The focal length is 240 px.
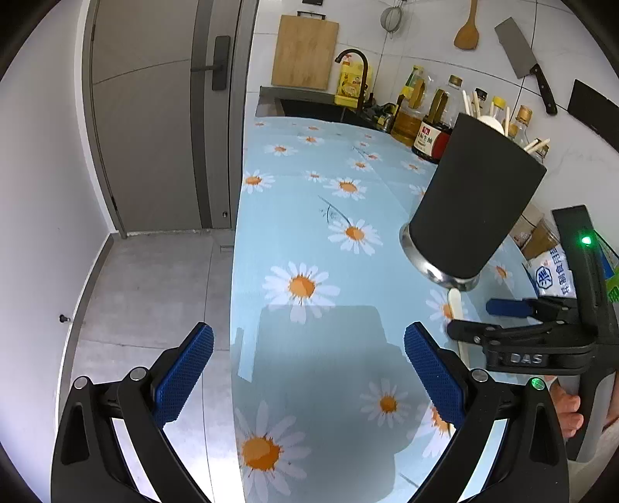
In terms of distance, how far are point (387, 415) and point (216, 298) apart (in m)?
1.152

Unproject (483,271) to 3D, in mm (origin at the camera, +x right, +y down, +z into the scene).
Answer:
(229, 16, 258)

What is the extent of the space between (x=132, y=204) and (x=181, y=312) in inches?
30.02

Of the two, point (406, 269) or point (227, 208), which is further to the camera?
point (227, 208)

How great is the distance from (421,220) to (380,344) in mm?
136

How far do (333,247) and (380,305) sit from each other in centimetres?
7.6

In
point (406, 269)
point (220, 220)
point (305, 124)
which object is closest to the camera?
point (406, 269)

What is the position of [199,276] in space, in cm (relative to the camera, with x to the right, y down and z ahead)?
(-61.7, 9.4, 121.6)

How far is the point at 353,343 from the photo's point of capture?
16.9cm

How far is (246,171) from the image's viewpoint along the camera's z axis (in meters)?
0.322

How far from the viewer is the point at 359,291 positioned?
0.670 ft

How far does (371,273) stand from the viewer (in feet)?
0.727

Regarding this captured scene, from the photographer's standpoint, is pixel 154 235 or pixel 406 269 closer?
pixel 406 269

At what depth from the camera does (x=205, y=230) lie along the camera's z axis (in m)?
1.437

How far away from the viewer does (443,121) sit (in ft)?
1.520

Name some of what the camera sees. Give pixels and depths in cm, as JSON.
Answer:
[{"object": "daisy-print tablecloth", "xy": [310, 240], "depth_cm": 24.0}, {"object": "floor", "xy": [155, 290], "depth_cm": 109.0}, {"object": "black utensil holder", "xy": [476, 194], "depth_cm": 16.5}, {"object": "sink", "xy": [310, 106], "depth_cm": 88.2}, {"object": "spoon", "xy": [457, 310], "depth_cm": 20.4}]

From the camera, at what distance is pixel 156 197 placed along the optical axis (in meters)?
1.168

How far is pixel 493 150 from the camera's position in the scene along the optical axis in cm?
13.6
